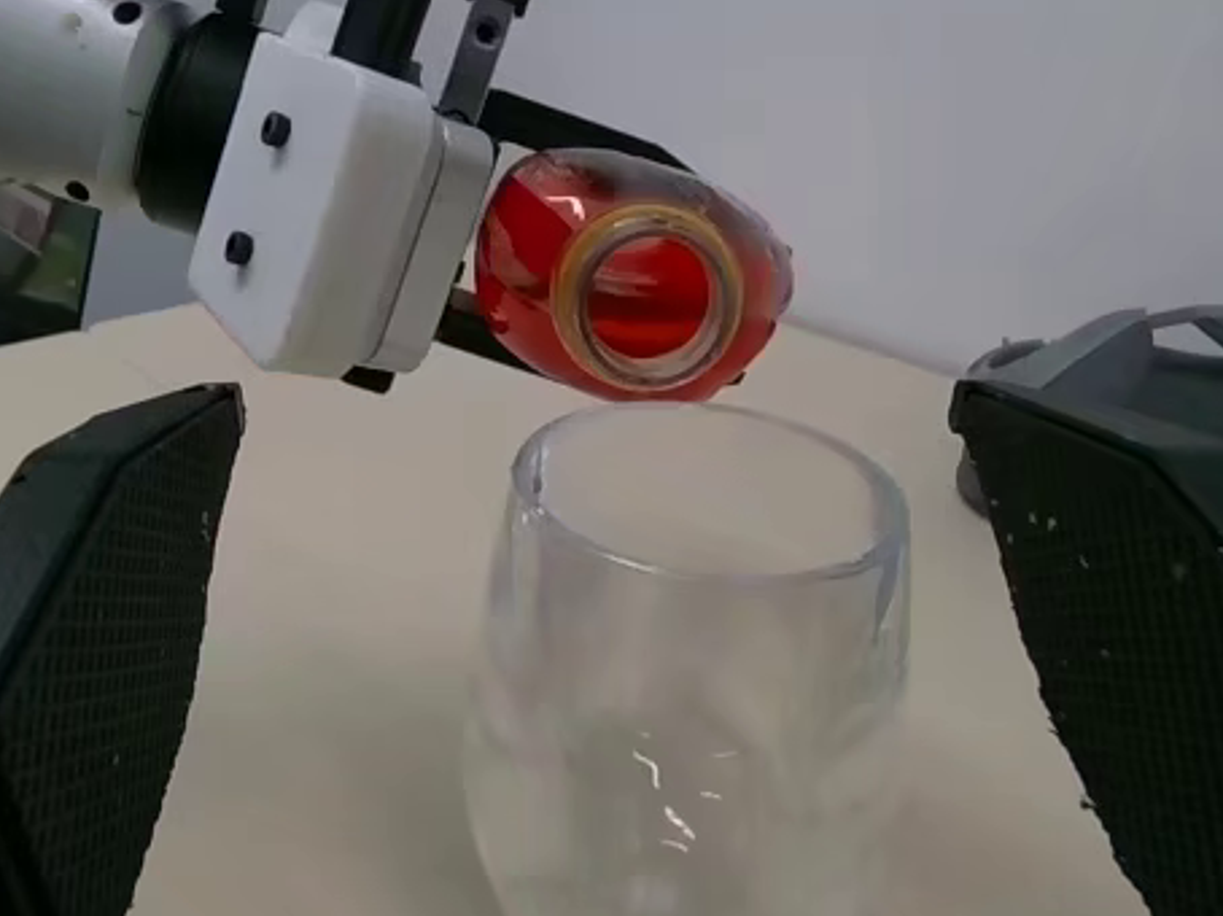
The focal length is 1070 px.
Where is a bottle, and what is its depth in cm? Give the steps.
Pixel: (620, 276)
Edge pixels: (483, 222), (770, 337)
Span in pixels = √((770 - 483)² + (337 - 222)²) = 309 px
Real span ≈ 5.7 cm
Distance = focal length · real span / span in pixels = 1070 · 5.7 / 309 = 19.7 cm
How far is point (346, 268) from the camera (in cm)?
17.3
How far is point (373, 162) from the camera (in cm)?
16.7
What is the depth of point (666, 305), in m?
0.188
